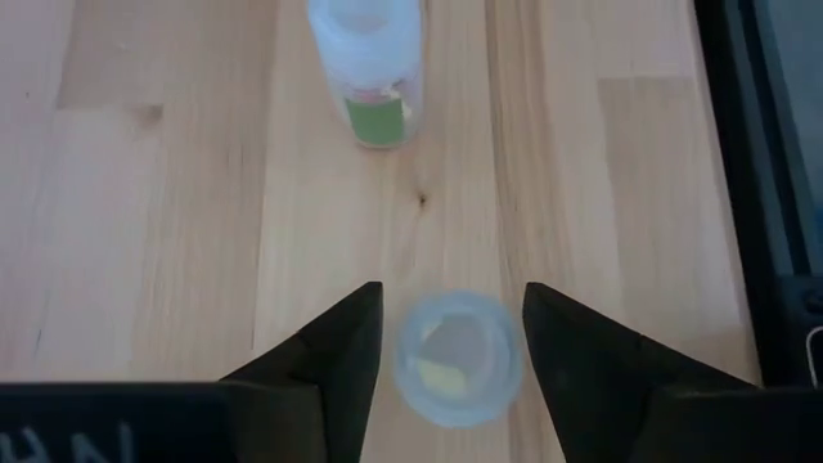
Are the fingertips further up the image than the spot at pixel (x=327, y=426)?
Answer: Yes.
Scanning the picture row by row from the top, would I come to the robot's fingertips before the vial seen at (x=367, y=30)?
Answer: No.
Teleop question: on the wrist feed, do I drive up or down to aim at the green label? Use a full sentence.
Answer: In the camera picture, the jaws need to travel toward the green label by going up.
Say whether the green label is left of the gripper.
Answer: Yes
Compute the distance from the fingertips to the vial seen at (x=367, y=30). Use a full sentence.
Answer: The separation between the fingertips and the vial seen at (x=367, y=30) measures 8.3 cm.
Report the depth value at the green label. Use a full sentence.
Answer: The green label has a depth from the camera of 14.9 cm.
